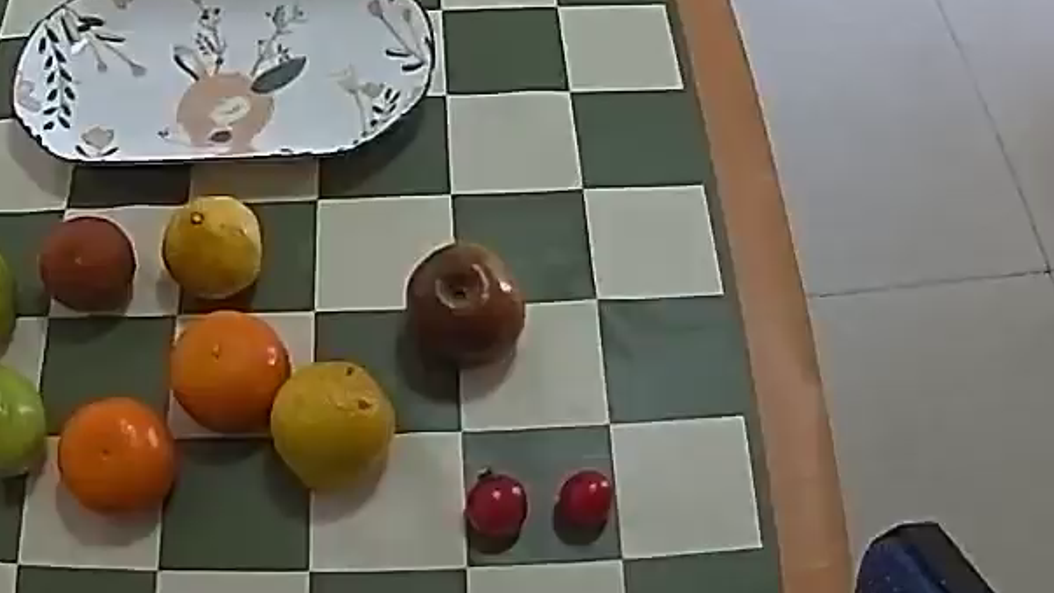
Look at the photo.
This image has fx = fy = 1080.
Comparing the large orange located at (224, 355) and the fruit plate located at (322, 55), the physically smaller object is the large orange.
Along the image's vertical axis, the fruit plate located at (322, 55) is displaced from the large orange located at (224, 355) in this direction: up.
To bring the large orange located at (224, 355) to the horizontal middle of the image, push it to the right.
